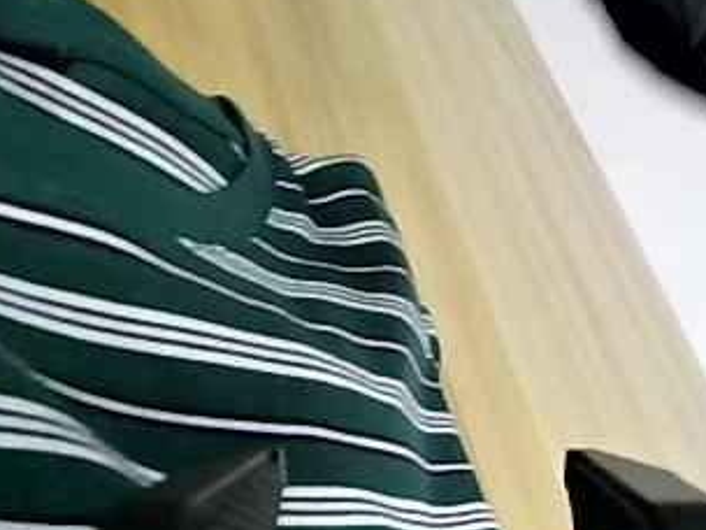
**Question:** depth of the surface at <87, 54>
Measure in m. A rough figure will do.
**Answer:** Looks like 0.23m.

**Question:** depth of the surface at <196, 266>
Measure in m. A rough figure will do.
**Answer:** Looks like 0.22m.

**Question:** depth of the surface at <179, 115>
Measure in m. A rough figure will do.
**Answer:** Looks like 0.25m.

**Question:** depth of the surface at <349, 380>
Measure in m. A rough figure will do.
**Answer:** Looks like 0.24m.

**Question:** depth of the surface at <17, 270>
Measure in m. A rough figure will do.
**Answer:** Looks like 0.17m.

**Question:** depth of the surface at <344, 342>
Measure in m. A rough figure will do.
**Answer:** Looks like 0.25m.

